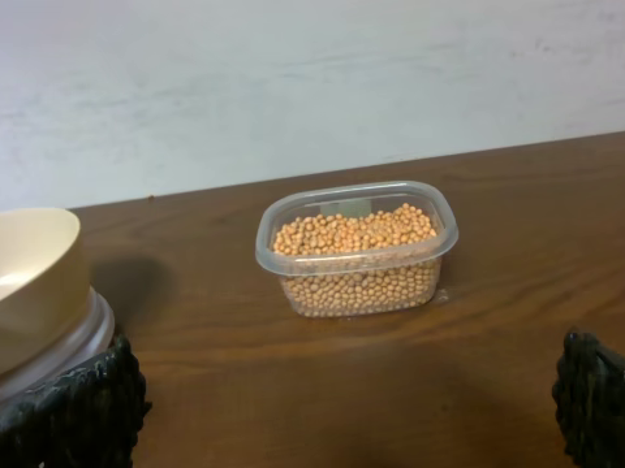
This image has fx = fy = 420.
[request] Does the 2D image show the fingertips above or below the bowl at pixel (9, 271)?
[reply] below
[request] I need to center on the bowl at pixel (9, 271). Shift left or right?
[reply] left
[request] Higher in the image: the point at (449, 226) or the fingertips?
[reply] the point at (449, 226)
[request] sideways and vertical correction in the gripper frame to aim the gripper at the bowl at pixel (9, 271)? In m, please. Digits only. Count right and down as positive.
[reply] [-0.299, 0.116]
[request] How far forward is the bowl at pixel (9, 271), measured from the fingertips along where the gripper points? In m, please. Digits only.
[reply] 0.252
